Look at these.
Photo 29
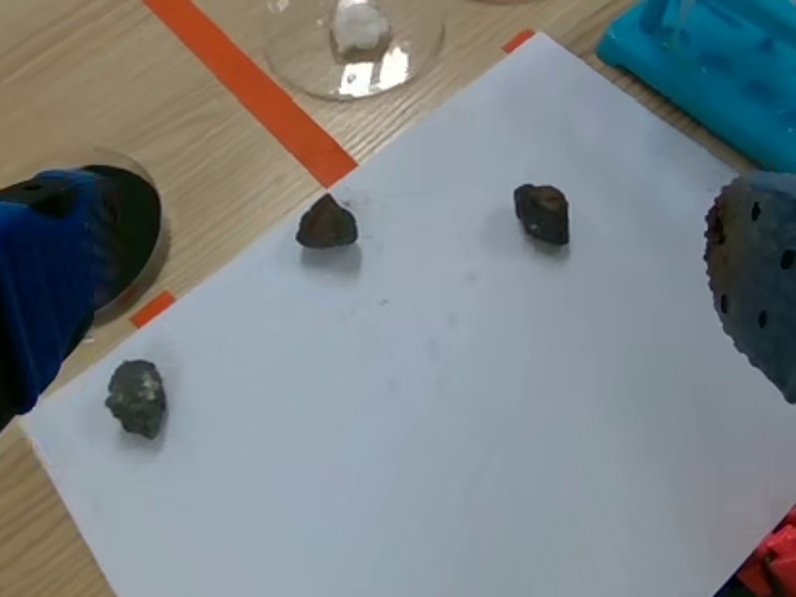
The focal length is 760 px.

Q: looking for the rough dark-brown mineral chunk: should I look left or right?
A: Right
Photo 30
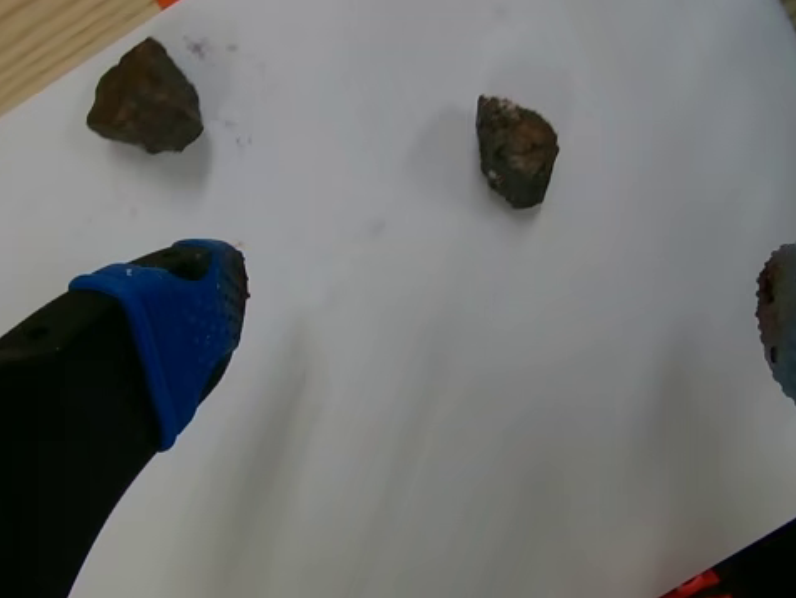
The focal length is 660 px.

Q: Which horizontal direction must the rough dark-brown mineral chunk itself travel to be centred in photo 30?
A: Right
